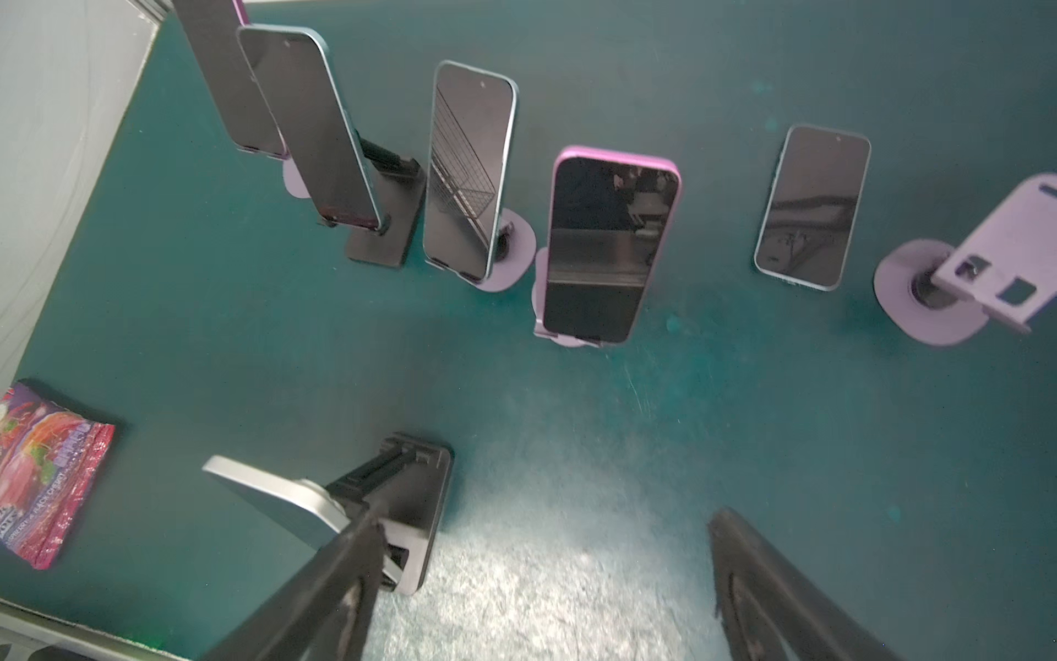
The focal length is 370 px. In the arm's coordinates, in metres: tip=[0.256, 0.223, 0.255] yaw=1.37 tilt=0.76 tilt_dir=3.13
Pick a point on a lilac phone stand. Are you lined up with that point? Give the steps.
Lilac phone stand: pixel (955, 283)
Where the gripper would land if lowered straight down: (593, 461)
Offset right in the image ≈ 0.260 m
Offset up in the image ≈ 0.115 m
Image right, in the arm's axes = (cos(yaw), sin(yaw)) = (cos(1.37), sin(1.37)) = (0.199, 0.980)
Image up, in the arm's axes = (-sin(yaw), cos(yaw)) = (-0.980, 0.199)
Move = offset right × image right + offset up × image up = 0.260 × (0.199, 0.980) + 0.115 × (-0.980, 0.199) = (-0.061, 0.278) m
New position = tip + move = (0.256, 0.223) + (-0.061, 0.278) = (0.195, 0.501) m
Length of the move = √((-0.061)² + 0.278²) = 0.285 m
Lined up (within 0.02 m)? 0.285 ≥ 0.02, so no
